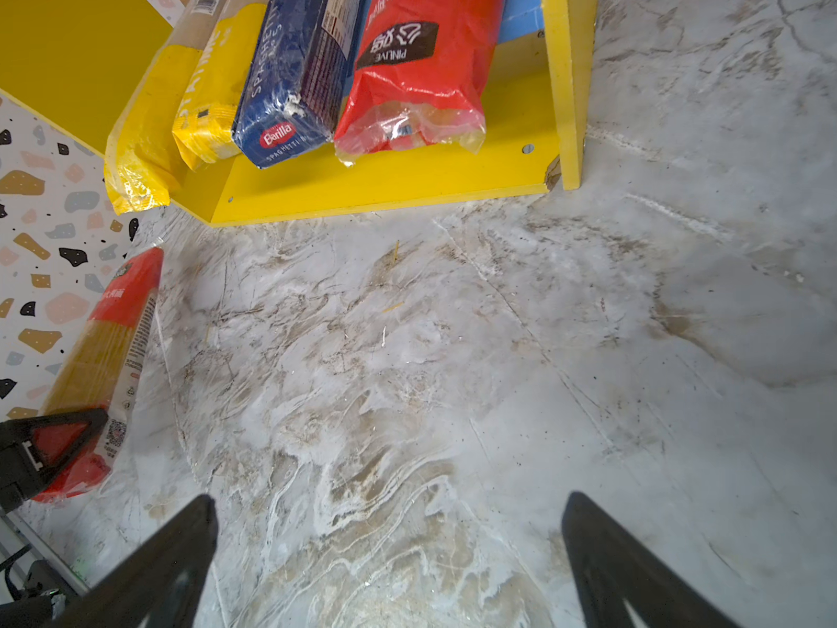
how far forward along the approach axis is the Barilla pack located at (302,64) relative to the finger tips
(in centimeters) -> 18 cm
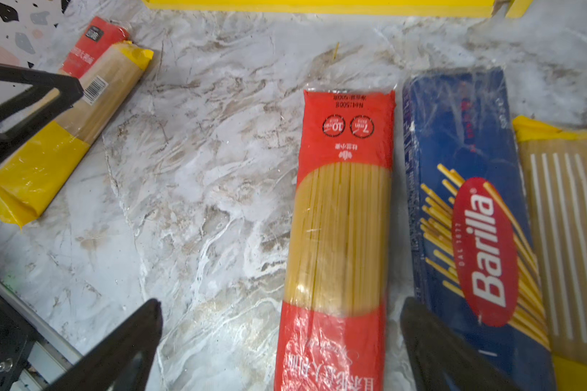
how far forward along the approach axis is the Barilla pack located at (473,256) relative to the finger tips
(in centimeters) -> 5 cm
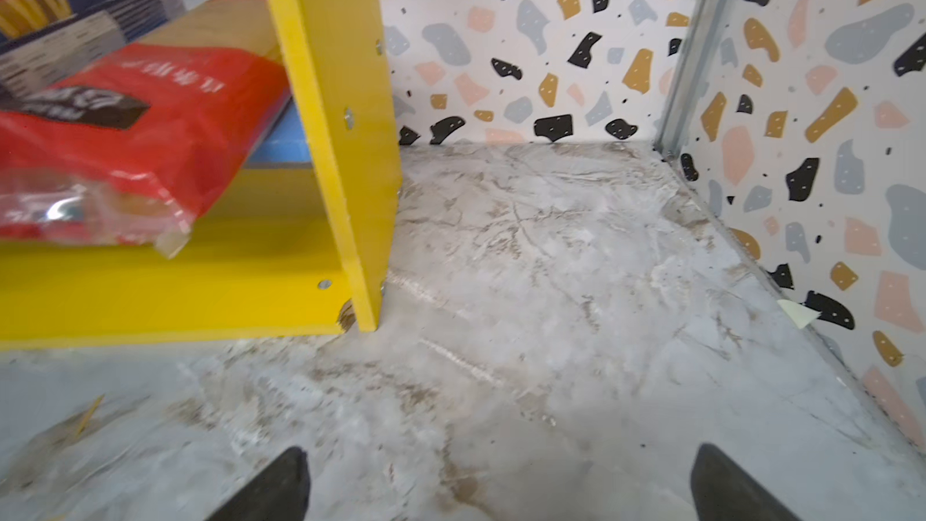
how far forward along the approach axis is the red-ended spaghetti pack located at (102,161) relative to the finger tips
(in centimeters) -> 6 cm
